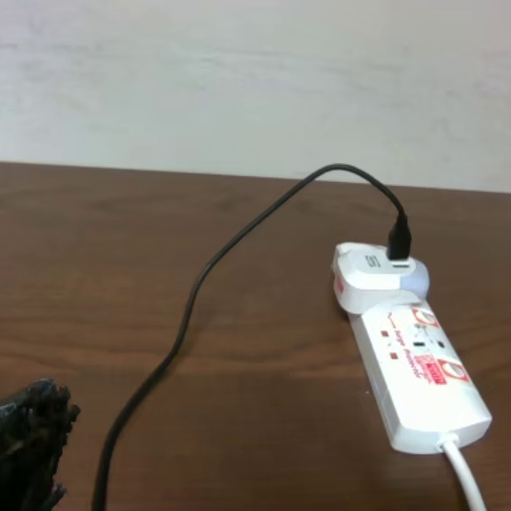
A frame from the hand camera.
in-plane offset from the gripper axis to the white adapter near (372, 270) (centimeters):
right: 6; down: 8
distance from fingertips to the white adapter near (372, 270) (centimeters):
26
